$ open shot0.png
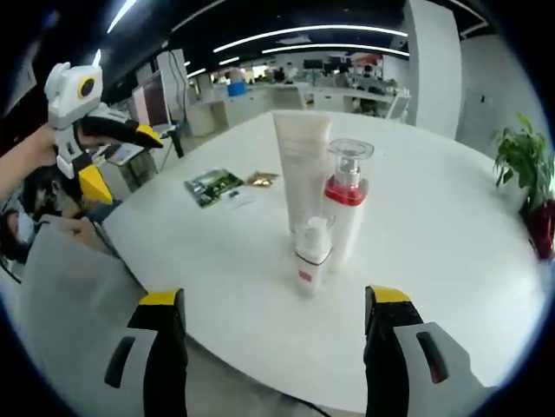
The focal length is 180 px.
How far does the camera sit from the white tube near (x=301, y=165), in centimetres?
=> 18.4cm
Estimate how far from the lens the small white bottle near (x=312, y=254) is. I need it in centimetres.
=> 15.3cm
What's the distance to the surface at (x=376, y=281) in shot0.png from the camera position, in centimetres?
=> 20.7cm
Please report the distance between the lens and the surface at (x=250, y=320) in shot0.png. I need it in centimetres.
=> 19.5cm
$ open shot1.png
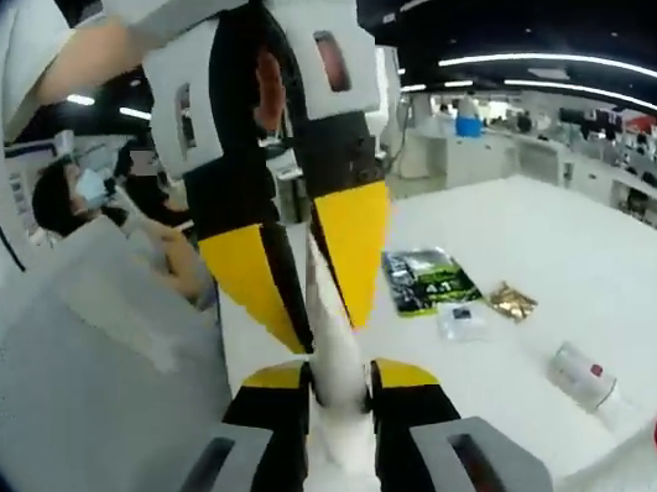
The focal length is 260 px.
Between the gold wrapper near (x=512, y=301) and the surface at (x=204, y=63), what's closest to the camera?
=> the surface at (x=204, y=63)
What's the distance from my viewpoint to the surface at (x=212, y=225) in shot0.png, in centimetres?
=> 33.3cm
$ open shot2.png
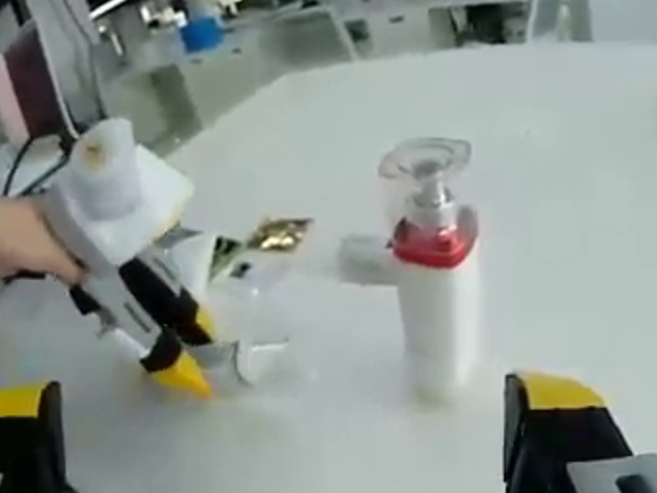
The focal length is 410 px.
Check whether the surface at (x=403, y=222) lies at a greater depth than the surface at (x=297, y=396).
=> no
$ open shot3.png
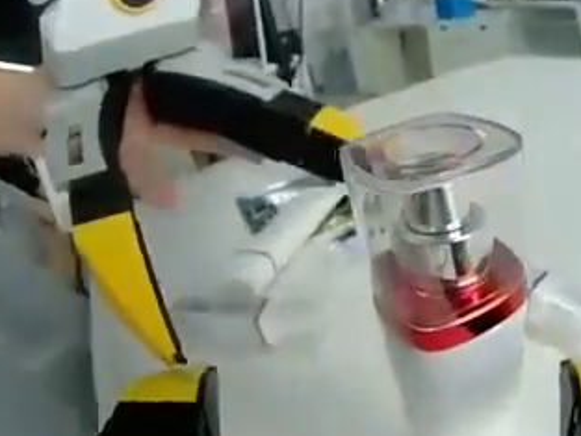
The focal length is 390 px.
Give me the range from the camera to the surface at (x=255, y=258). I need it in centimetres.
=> 33.9cm
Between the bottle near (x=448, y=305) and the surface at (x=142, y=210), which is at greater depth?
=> the surface at (x=142, y=210)
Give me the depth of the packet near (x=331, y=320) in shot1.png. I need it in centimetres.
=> 8.0cm
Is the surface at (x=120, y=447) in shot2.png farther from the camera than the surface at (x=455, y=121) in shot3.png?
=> yes
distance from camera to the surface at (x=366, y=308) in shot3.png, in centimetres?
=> 28.2cm
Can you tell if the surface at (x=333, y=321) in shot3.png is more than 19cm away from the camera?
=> yes
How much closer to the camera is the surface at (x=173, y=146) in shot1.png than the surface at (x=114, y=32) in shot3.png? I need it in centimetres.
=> 7.8cm
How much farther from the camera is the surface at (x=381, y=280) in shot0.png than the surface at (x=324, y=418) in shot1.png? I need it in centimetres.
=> 11.8cm
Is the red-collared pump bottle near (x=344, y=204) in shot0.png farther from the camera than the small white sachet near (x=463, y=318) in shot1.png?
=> no
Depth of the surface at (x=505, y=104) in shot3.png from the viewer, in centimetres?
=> 59.3cm
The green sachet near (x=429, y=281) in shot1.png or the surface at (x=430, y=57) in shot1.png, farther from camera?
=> the surface at (x=430, y=57) in shot1.png
